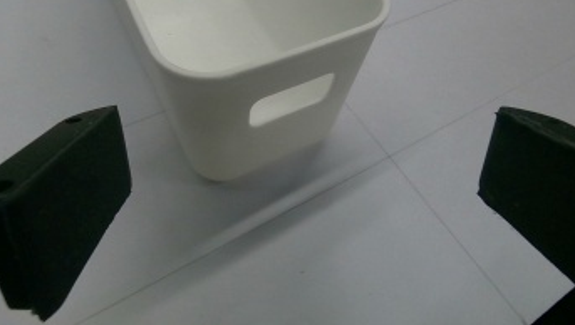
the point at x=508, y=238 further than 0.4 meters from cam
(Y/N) N
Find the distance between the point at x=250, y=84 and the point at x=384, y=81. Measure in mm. ~148 millimeters
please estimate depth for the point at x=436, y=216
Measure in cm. It's about 20.6 centimeters away.
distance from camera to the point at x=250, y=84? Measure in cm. 13.0 centimeters.
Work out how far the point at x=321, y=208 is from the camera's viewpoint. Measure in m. Looks like 0.201 meters.
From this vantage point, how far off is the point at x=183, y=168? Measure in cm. Approximately 20.5 centimeters.
